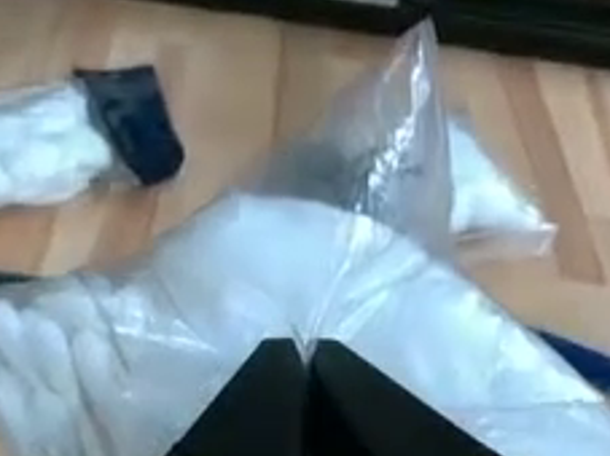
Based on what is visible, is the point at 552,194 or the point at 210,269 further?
the point at 552,194

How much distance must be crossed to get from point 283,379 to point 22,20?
1.549 ft

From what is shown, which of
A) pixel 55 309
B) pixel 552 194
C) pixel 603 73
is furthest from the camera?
pixel 603 73

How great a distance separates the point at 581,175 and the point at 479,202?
0.098 m

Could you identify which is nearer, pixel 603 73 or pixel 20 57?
pixel 20 57

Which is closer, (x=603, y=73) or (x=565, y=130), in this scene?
(x=565, y=130)

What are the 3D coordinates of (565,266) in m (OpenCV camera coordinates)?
(0.126, 0.019, 0.438)

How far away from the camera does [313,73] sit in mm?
525

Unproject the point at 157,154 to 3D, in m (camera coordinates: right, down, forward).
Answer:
(-0.071, -0.035, 0.413)

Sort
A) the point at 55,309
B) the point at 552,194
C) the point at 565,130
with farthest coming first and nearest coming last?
the point at 565,130 > the point at 552,194 > the point at 55,309

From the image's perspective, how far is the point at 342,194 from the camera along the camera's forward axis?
16.5 centimetres

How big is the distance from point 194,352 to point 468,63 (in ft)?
1.493

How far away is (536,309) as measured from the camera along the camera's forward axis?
412 millimetres

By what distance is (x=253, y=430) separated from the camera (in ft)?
0.260

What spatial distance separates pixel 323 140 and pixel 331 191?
0.012 meters

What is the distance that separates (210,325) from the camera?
149 millimetres

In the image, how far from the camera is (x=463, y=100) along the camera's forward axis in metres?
0.534

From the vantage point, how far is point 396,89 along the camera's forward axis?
17.2 cm

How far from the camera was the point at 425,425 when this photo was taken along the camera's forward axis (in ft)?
0.267

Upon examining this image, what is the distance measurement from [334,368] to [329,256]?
62 mm

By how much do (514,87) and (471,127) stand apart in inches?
2.41

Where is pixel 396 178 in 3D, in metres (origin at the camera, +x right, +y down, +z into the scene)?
(0.017, -0.009, 0.166)

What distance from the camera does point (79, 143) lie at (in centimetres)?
40.5
